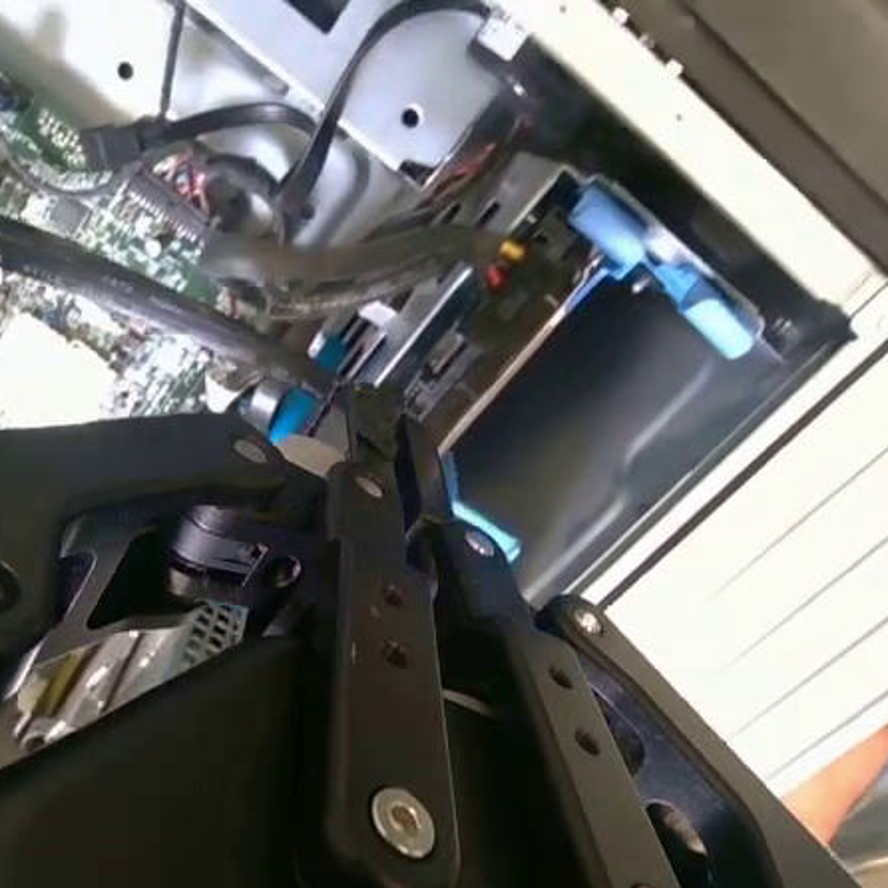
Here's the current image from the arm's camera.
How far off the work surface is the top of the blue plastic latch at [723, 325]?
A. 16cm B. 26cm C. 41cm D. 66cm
A
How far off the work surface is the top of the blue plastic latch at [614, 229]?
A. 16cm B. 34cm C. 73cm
A
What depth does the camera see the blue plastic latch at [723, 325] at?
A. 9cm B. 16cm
B
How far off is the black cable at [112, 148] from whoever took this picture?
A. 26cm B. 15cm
A
